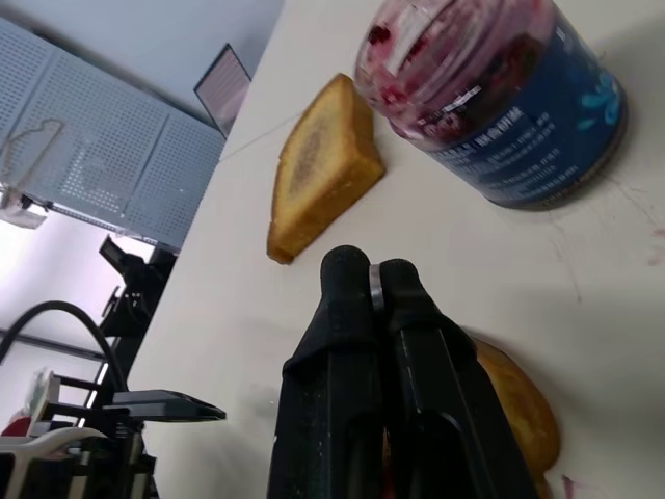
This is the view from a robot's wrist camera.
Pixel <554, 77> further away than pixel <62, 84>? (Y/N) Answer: N
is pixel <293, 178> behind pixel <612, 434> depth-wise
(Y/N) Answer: Y
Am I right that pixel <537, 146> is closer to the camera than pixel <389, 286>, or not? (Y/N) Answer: N
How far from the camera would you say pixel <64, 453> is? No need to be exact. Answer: 211 millimetres
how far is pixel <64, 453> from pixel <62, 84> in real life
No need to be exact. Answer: 1423 millimetres
